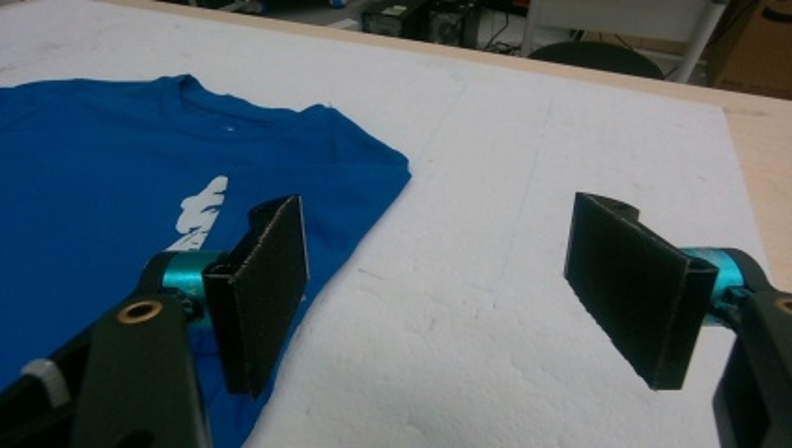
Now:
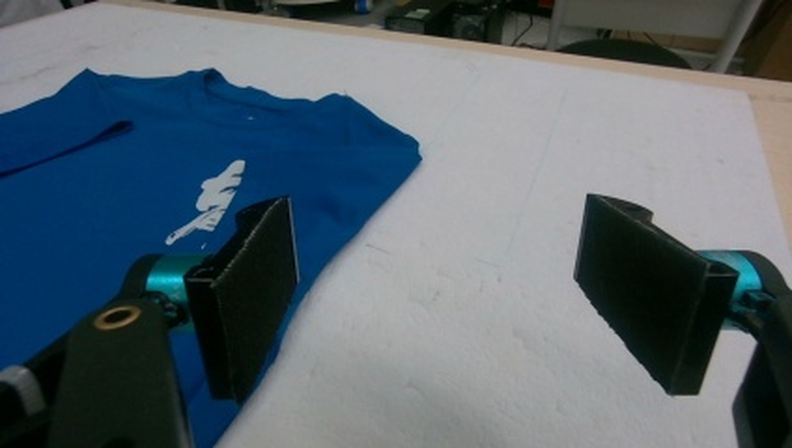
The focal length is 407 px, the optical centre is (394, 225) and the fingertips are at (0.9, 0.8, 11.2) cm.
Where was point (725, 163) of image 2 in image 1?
[706, 180]
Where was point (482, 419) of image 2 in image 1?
out of view
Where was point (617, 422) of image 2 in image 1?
out of view
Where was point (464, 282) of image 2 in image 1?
[459, 309]
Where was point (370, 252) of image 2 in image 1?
[363, 278]
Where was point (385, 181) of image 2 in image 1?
[375, 201]
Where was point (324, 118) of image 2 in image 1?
[308, 131]
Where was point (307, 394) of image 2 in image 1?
[304, 436]
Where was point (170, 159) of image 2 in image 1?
[147, 174]
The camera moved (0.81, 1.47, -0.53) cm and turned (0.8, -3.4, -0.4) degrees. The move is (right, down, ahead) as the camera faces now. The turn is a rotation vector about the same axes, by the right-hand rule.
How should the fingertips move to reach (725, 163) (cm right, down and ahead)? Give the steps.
In image 1: (706, 180)
Lens distortion: small
Without the rotation = (706, 180) rotated by (-0.8, 3.4, 0.4) degrees = (746, 186)
Shift in y = 186 − 163 = 23 px
Pixels from centre = 186 − 225 = -39 px
Depth = (focal length × move down − pixels from centre × move ahead) ÷ shift = (407 × 1.47 − (-39) × (-0.53)) ÷ 23 = (598.29 − 20.67) ÷ 23 = 577.62 ÷ 23 = 25.1 cm
Right of the camera ≈ 20.7 cm
Down from the camera ≈ -3.9 cm
Offset = (right, down, depth) − fingertips = (20.7, -3.9, 25.1) − (0.9, 0.8, 11.2) = (19.8, -4.7, 13.9) cm
Between the fingers? no
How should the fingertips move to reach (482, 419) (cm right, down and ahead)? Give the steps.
In image 1: out of view, so can't triangulate
Estimated depth ≈ 14.2 cm
Right of the camera = (x − centre x) × depth ÷ focal length = (482 − 394) × 14.2 ÷ 407 = 3.1 cm
Down from the camera = (y − centre y) × depth ÷ focal length = (419 − 225) × 14.2 ÷ 407 = 6.8 cm
Offset = (right, down, depth) − fingertips = (3.1, 6.8, 14.2) − (0.9, 0.8, 11.2) = (2.2, 6.0, 3.0) cm
Between the fingers? no
